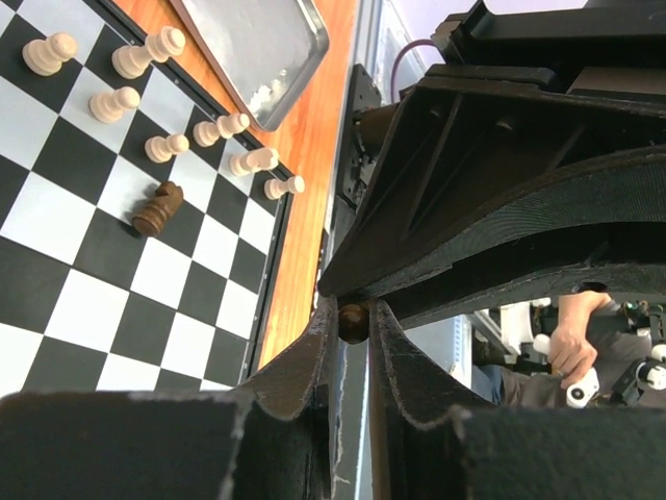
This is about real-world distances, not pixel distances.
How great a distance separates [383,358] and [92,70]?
0.257 metres

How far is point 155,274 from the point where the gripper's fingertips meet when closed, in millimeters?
178

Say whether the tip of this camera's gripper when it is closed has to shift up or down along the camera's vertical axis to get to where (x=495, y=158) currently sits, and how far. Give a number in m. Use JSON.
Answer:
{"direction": "up", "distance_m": 0.046}

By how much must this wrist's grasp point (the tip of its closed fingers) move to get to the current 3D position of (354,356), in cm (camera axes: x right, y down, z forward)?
(1.8, 10.3, 36.6)

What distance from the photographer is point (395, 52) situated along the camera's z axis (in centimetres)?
73.4

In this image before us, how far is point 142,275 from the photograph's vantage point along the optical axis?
27.5cm

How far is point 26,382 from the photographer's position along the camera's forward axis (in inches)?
8.56

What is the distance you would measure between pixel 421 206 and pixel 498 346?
41.89 inches

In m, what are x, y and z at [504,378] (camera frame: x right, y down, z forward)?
(0.441, 0.331, 1.128)

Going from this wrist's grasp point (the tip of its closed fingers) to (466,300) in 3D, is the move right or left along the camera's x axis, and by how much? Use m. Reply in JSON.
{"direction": "right", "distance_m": 0.037}

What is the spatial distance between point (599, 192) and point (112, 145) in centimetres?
25.8

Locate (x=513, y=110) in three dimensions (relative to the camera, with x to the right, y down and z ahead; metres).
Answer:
(0.050, -0.038, 0.121)

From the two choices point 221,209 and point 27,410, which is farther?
point 221,209

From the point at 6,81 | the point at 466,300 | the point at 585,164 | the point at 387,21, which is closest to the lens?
the point at 585,164

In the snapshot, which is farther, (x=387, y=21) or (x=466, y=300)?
(x=387, y=21)

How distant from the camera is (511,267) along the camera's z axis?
5.45 inches

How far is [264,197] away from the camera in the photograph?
384 mm

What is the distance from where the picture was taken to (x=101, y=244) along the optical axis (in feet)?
0.841

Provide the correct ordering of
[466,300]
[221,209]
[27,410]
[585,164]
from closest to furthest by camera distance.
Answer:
[27,410] < [585,164] < [466,300] < [221,209]

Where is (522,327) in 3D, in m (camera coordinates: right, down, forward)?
(0.476, 0.194, 1.097)

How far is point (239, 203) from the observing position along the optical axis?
13.99 inches

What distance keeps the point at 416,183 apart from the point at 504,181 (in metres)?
0.032

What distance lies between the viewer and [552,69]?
12.5 cm

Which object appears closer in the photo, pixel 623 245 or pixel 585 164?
pixel 585 164

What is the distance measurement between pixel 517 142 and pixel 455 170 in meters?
0.020

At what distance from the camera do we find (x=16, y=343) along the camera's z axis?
0.216m
